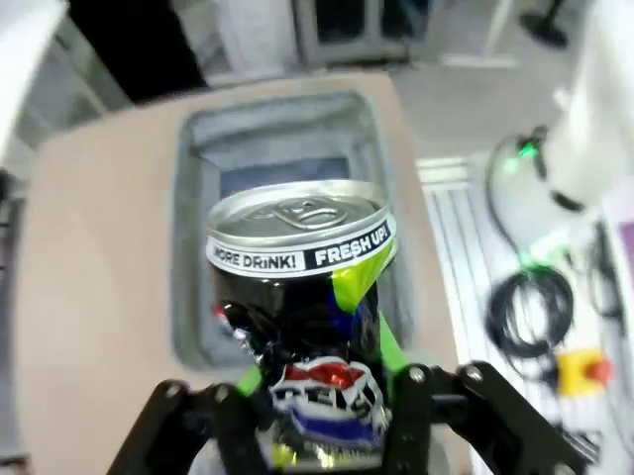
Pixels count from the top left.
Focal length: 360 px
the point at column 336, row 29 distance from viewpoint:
134 cm
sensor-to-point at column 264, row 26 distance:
130 cm
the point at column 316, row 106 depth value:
39 cm
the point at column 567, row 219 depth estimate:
41 cm
